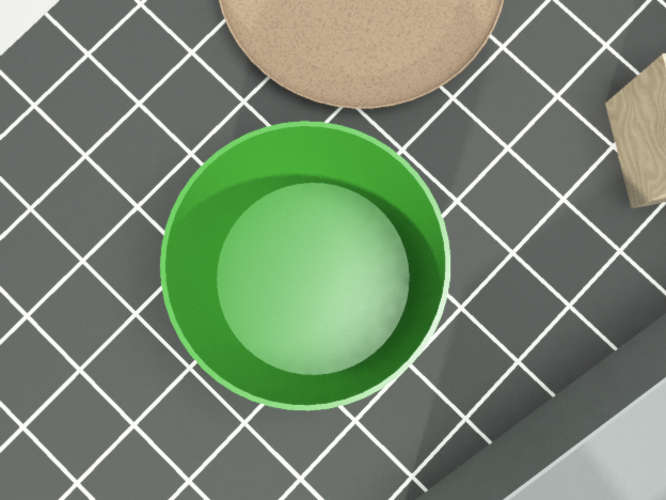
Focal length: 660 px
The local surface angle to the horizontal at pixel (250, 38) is 28 deg.
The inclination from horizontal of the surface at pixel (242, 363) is 82 deg.
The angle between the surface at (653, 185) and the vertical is 0 deg.
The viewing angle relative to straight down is 7 deg.
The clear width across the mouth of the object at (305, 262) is 13.2 cm.
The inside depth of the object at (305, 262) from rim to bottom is 8.6 cm.
